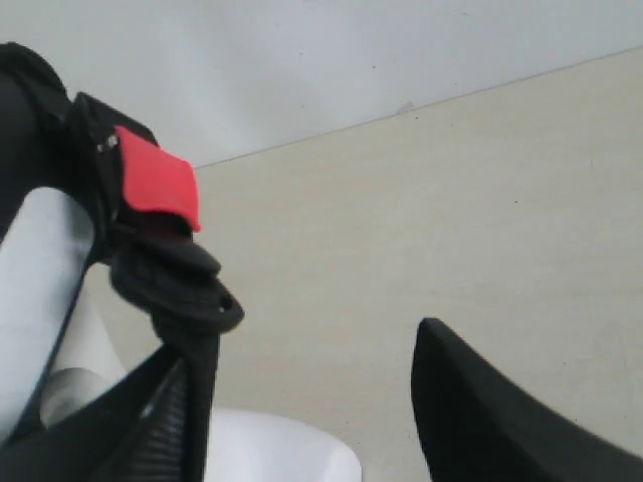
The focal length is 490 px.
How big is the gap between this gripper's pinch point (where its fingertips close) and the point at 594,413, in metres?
0.264

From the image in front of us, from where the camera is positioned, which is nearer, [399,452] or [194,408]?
[194,408]

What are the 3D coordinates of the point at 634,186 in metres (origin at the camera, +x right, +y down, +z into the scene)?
(0.239, -0.025, 0.380)

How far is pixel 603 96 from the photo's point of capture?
0.444 meters

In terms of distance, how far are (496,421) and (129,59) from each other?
0.546 m

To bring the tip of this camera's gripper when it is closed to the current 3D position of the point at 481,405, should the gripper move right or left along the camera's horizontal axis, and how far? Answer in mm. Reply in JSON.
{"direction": "right", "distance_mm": 26}

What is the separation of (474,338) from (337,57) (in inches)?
11.89

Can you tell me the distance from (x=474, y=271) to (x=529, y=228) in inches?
2.21

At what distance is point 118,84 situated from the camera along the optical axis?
559 millimetres

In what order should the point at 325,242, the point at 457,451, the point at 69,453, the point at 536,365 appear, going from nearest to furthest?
the point at 69,453, the point at 457,451, the point at 536,365, the point at 325,242

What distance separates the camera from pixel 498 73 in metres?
0.500

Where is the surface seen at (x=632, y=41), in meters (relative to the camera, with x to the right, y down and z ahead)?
(0.286, -0.163, 0.457)

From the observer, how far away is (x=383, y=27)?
47.0 centimetres

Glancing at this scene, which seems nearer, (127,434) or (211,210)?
(127,434)

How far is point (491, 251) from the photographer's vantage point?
40.3 cm

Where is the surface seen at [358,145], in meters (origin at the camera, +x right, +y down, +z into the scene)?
(0.044, -0.085, 0.564)

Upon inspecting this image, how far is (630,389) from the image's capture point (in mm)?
303

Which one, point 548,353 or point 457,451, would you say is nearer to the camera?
point 457,451

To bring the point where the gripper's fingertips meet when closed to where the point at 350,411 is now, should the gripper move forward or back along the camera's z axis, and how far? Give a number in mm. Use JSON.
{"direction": "forward", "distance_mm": 258}

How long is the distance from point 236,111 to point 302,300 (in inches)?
9.57

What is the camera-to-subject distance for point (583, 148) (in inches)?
16.62

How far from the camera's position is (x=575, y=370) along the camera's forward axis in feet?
1.063

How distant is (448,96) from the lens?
0.528m

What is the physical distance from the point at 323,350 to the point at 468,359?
0.339m

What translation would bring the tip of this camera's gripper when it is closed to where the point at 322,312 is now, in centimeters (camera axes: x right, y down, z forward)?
(0.2, 5.2, 32.6)

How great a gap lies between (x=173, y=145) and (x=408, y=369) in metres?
0.415

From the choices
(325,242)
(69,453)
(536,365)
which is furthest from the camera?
(325,242)
